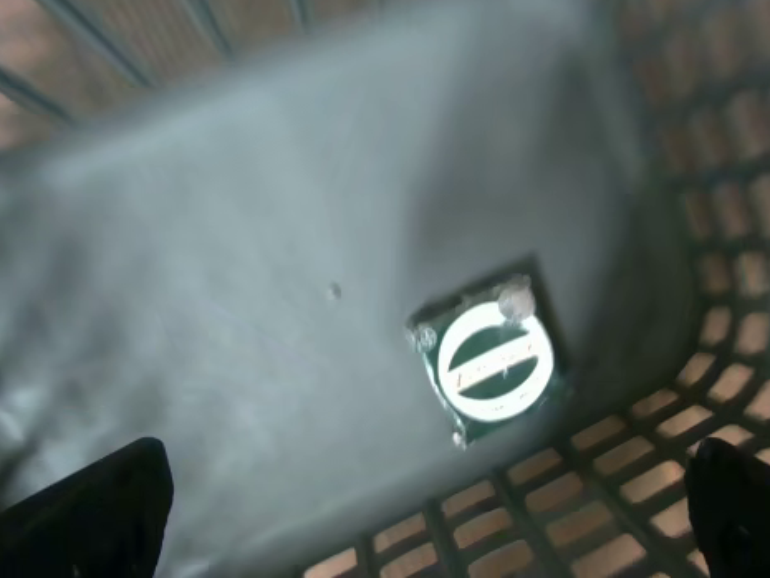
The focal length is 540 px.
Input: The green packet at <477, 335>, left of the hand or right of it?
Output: right
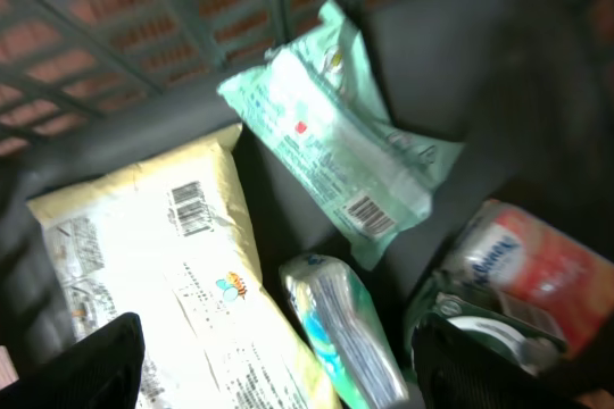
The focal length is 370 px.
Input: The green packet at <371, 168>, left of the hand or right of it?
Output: right
